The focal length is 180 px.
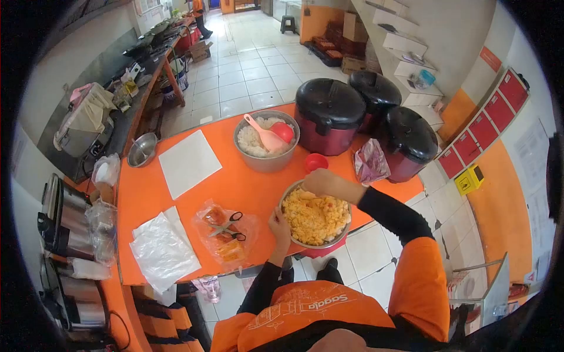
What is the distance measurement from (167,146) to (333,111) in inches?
30.83

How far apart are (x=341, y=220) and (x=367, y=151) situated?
0.316 metres

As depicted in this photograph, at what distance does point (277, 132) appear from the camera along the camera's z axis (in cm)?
59.3

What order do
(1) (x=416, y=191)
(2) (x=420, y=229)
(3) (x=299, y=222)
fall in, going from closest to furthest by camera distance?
(2) (x=420, y=229), (3) (x=299, y=222), (1) (x=416, y=191)

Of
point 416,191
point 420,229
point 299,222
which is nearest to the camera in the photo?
point 420,229

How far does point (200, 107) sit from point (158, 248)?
2.136 metres

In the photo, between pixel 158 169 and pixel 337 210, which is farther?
pixel 158 169

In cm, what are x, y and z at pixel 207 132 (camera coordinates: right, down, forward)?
(-37.2, -21.2, 78.3)

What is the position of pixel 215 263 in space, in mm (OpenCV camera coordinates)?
(-236, 292, 525)

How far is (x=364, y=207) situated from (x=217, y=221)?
48.0cm

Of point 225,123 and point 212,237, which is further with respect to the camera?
point 225,123

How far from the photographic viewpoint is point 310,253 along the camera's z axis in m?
1.040

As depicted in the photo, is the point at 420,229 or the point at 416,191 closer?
the point at 420,229

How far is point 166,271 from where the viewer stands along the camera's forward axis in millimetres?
477

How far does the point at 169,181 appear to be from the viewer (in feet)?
2.207

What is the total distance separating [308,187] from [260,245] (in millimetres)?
273

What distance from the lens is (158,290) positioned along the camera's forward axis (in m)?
0.414

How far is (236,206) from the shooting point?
2.038 feet

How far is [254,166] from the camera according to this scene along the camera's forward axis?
2.298ft

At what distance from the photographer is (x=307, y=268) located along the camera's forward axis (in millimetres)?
1315

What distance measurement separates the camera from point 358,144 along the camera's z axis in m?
0.762

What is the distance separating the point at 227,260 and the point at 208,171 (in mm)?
362

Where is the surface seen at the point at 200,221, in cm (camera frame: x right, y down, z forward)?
(-30.3, 16.0, 57.7)
